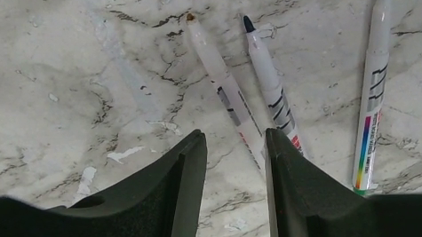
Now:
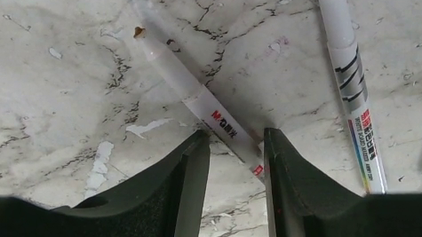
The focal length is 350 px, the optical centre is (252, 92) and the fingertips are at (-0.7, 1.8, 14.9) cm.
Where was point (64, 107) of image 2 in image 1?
[57, 139]
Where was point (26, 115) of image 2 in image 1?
[25, 147]
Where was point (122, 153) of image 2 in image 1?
[103, 176]
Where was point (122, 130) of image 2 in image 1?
[104, 156]
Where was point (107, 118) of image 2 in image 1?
[92, 147]
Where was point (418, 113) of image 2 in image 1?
[339, 137]
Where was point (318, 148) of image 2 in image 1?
[263, 168]
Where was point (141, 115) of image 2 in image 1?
[120, 144]
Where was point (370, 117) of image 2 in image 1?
[299, 141]
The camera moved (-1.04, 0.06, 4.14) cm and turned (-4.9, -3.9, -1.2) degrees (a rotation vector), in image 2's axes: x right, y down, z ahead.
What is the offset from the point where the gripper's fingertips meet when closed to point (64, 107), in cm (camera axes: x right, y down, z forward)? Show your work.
Match in image 1: (57, 139)
Lens distortion: small
Without the rotation = (57, 139) rotated by (4.9, 3.9, 1.2) degrees = (88, 104)
Shift in x = 88 - 64 = 24 px
Pixels from centre = 88 - 252 = -164 px
Depth = (focal length * move right - pixels from centre * move ahead) / shift = (350 * (-1.04) - (-164) * 4.14) / 24 = (-364 - (-678.96)) / 24 = 314.96 / 24 = 13.1 cm
Right of the camera = (x - centre x) * depth / focal length = (64 - 252) * 13.1 / 350 = -7.0 cm
Down from the camera = (y - centre y) * depth / focal length = (107 - 92) * 13.1 / 350 = 0.6 cm
Offset = (right, down, depth) - fingertips = (-7.0, 0.6, 13.1) - (-0.7, 1.8, 14.9) = (-6.3, -1.2, -1.8) cm
Would the fingertips close on that exact spot? no
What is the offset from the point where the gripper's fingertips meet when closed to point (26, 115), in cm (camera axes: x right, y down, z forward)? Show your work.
Match in image 1: (25, 147)
Lens distortion: small
Without the rotation = (25, 147) rotated by (4.9, 3.9, 1.2) degrees = (59, 111)
Shift in x = 59 - 26 = 33 px
Pixels from centre = 59 - 252 = -193 px
Depth = (focal length * move right - pixels from centre * move ahead) / shift = (350 * (-1.04) - (-193) * 4.14) / 33 = (-364 - (-799.02)) / 33 = 435.02 / 33 = 13.2 cm
Right of the camera = (x - centre x) * depth / focal length = (26 - 252) * 13.2 / 350 = -8.5 cm
Down from the camera = (y - centre y) * depth / focal length = (115 - 92) * 13.2 / 350 = 0.9 cm
Offset = (right, down, depth) - fingertips = (-8.5, 0.9, 13.2) - (-0.7, 1.8, 14.9) = (-7.8, -0.9, -1.7) cm
Would the fingertips close on that exact spot? no
